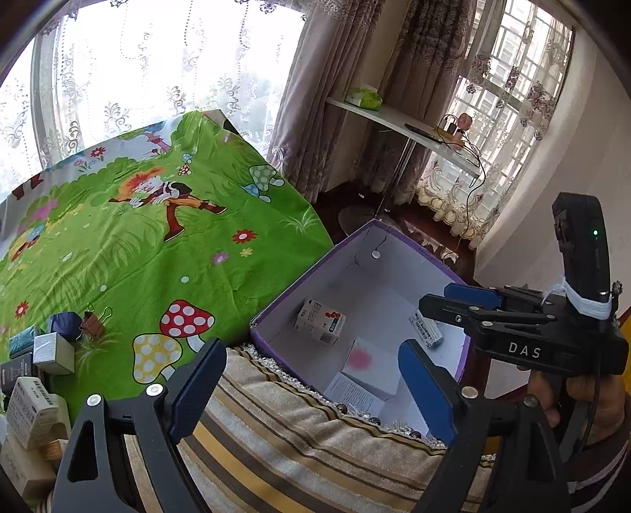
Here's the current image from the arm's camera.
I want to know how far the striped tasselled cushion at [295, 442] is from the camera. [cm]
I'd say 12.5 centimetres.
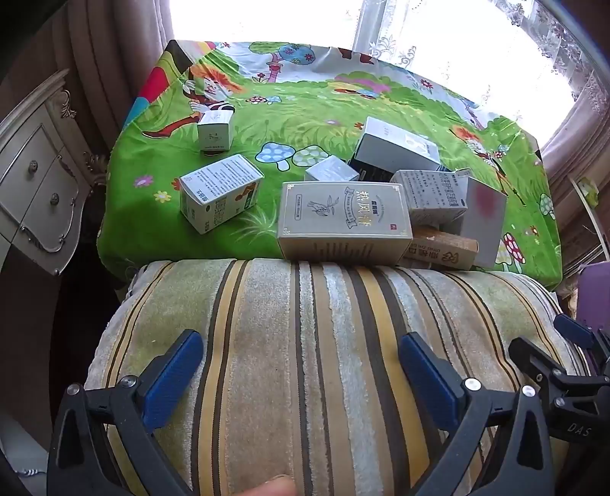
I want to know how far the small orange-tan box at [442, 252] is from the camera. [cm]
I'd say 18.3 centimetres.
